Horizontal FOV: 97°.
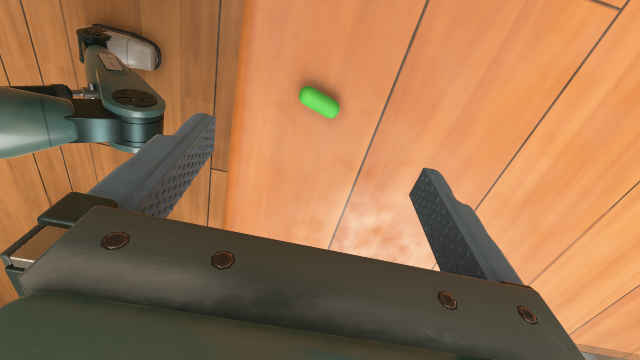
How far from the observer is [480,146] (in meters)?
0.25

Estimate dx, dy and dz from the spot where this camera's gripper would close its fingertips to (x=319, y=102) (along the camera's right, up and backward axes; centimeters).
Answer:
(-0.1, 4.8, -6.5)

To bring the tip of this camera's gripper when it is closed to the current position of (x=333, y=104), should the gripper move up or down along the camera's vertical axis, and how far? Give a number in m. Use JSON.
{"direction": "up", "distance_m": 0.047}

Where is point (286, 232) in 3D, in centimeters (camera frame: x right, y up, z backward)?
(-3.7, -5.8, -31.3)

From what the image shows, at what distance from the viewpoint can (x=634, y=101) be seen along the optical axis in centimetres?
22.7

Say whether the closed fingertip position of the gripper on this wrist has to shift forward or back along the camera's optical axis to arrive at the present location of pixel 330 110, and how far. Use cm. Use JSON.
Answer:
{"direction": "forward", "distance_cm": 6.8}

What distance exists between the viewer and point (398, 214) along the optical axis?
296 millimetres

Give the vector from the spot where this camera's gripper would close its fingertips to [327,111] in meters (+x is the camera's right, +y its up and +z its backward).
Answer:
(0.006, 0.042, -0.069)

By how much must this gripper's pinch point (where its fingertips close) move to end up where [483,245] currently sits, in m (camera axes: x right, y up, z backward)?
(0.061, -0.036, 0.046)

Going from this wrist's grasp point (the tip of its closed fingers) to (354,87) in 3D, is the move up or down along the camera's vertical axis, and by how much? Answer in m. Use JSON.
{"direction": "up", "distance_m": 0.062}

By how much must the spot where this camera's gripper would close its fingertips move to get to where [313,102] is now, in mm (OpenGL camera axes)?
(-5, 48, -65)

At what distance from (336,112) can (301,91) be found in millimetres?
32

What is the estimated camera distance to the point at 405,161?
26.1cm

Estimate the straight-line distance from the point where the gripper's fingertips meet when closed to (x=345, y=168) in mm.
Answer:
116

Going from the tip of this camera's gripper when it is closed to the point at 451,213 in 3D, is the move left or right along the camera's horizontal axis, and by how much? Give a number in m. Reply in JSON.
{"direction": "right", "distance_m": 0.056}

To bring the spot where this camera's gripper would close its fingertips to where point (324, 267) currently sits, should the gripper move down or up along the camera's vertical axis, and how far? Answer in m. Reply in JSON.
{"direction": "down", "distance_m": 0.031}

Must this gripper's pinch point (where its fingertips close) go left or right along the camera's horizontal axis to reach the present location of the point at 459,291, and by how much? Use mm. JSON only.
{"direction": "right", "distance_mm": 33}

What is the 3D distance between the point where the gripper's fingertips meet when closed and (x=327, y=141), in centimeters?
10.2

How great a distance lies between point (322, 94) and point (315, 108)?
0.039 ft

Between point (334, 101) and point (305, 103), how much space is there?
2.3 cm
